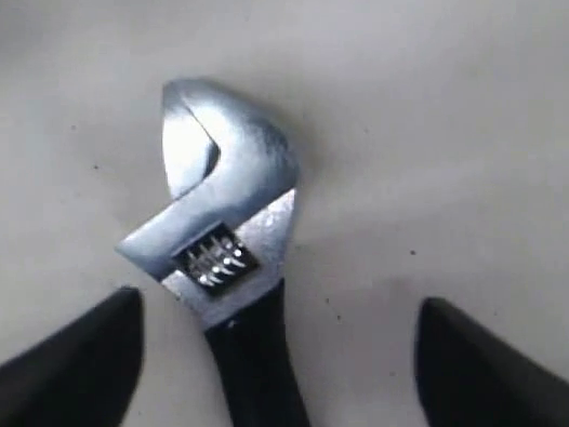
- camera range to pixel (x=512, y=305) (cm): 13.9
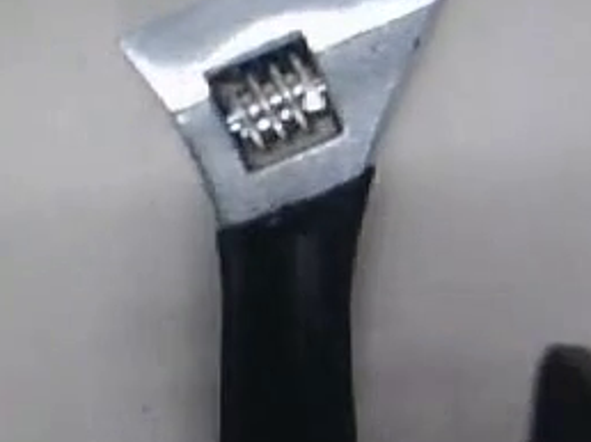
- camera range to pixel (x=294, y=269) (cm): 16.9
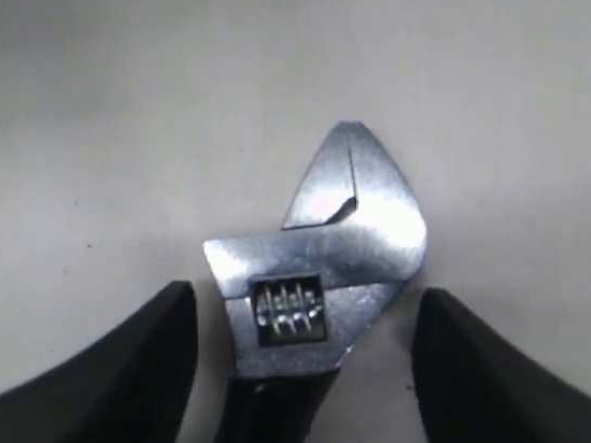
- camera range to pixel (x=84, y=74) (cm): 13.7
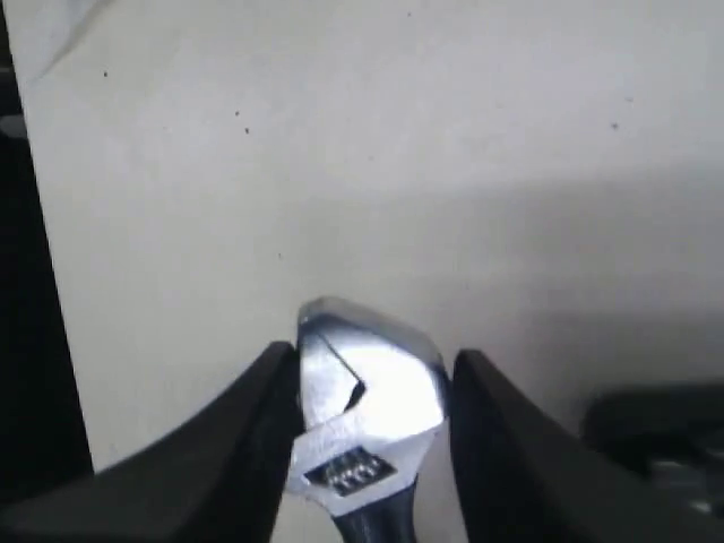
- camera range to pixel (x=203, y=151) (cm): 20.1
